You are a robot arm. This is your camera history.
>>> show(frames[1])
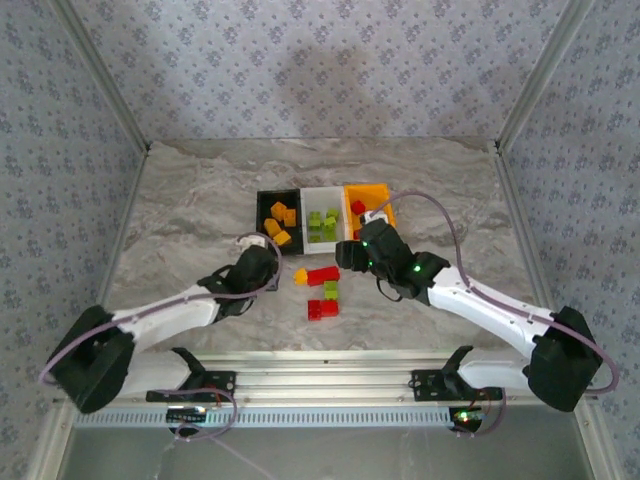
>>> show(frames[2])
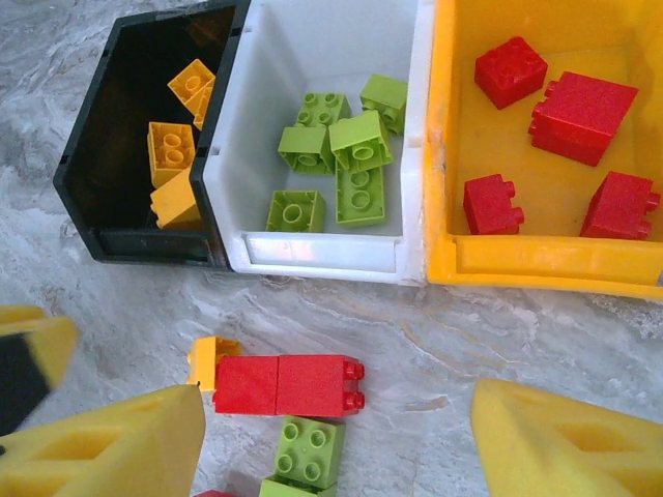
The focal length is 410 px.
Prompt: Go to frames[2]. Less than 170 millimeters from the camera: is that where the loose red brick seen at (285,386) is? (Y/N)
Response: N

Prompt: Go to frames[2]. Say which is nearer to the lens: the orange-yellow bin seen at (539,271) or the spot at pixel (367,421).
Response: the orange-yellow bin seen at (539,271)

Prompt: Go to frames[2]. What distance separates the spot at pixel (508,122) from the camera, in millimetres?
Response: 260 millimeters

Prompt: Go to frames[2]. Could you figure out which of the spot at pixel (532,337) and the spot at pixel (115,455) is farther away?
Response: the spot at pixel (532,337)

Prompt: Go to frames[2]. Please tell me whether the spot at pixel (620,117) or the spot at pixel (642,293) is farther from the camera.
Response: the spot at pixel (620,117)

